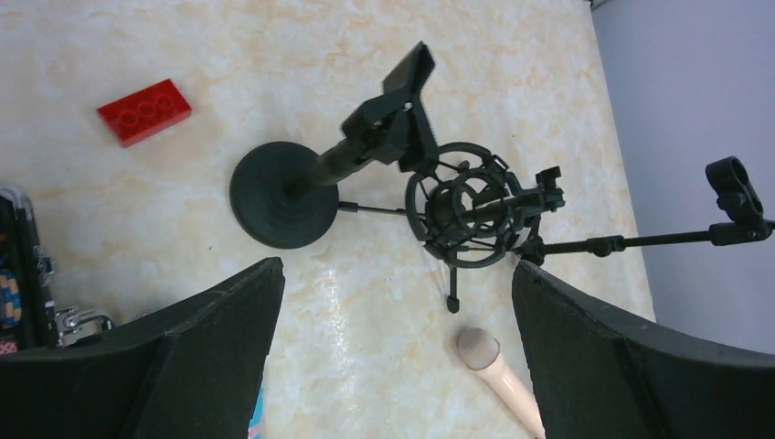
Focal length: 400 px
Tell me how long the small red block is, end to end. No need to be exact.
My estimate is 6 cm.
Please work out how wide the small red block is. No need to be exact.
4 cm or so.
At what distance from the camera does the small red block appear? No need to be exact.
It's 33 cm away.
